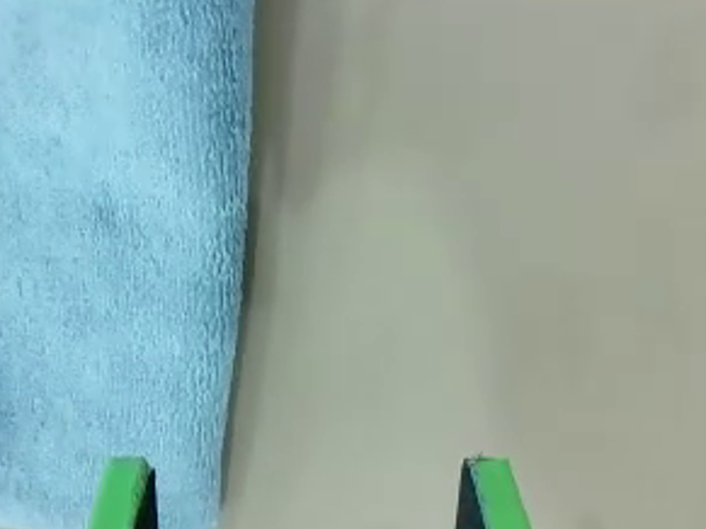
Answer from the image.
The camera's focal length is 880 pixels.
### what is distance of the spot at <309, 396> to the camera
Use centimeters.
24.8 cm.

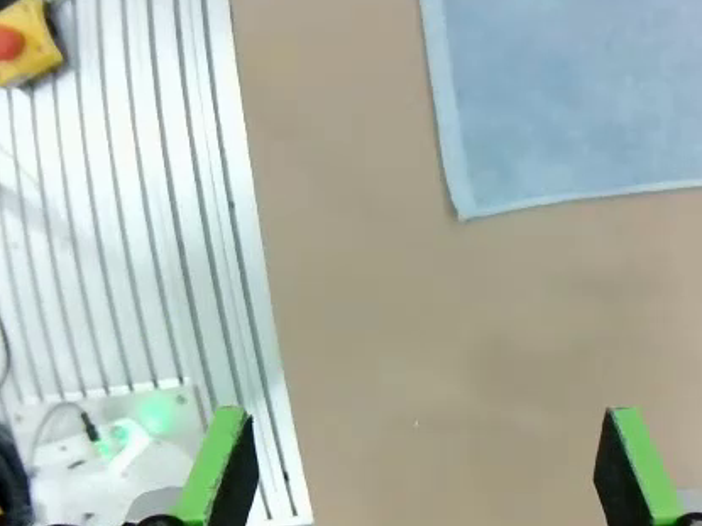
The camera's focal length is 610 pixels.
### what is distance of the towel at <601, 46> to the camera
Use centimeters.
47.5 cm.

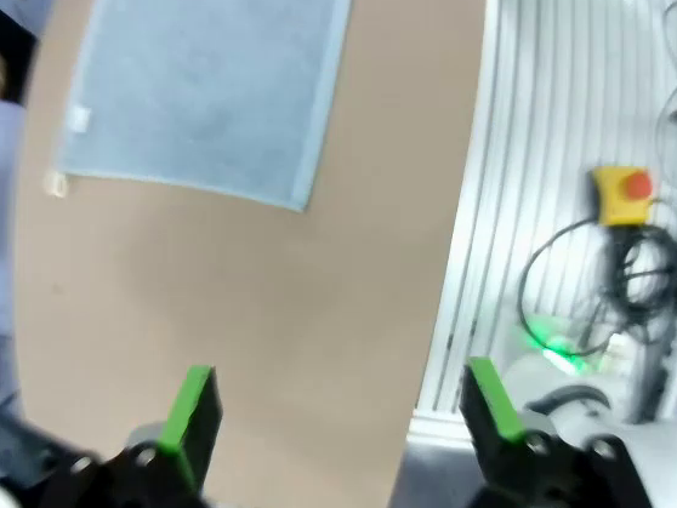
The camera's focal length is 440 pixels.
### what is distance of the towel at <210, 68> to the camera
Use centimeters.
46.6 cm.

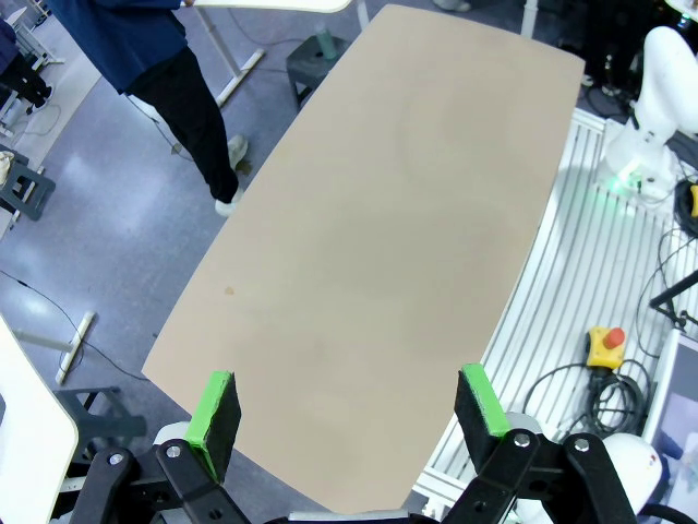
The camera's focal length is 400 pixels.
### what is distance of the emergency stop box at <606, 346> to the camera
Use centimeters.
67.0 cm.

